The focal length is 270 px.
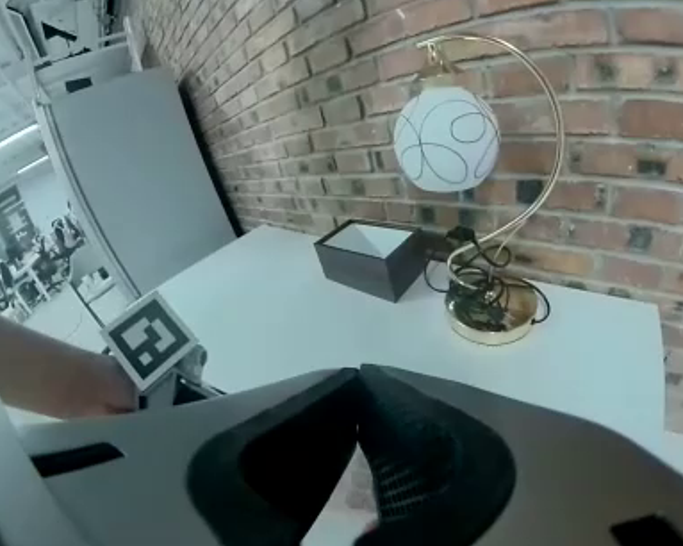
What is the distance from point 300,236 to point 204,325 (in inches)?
16.02

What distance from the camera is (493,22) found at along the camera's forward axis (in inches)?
9.08

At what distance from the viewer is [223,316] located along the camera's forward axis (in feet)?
2.04

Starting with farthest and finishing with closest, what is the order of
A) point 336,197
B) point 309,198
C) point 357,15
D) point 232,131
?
point 232,131 > point 309,198 > point 336,197 > point 357,15

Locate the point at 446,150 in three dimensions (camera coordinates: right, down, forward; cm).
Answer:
(11.0, -12.6, 24.8)

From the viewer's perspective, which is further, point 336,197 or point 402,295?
point 336,197

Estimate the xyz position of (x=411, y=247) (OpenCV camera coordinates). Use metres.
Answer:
(0.133, -0.048, 0.500)

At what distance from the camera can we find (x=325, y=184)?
0.68 m

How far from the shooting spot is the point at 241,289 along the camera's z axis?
27.51 inches

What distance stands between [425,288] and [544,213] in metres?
0.25

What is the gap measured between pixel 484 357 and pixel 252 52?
86.2 centimetres

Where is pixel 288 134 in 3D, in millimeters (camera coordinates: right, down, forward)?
(-150, -369, 661)

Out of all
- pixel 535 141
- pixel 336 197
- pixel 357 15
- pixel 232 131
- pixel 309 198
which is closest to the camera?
pixel 535 141

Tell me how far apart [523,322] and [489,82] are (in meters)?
0.35

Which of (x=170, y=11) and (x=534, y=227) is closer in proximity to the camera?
(x=534, y=227)

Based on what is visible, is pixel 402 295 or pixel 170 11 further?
pixel 170 11

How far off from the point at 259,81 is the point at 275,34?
0.15 m

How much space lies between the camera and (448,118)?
23.5 centimetres

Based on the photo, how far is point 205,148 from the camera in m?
1.11

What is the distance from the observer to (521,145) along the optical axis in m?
0.31

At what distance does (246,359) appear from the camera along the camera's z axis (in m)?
0.49

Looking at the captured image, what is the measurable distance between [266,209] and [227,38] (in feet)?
1.98

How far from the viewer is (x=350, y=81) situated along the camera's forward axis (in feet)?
1.45
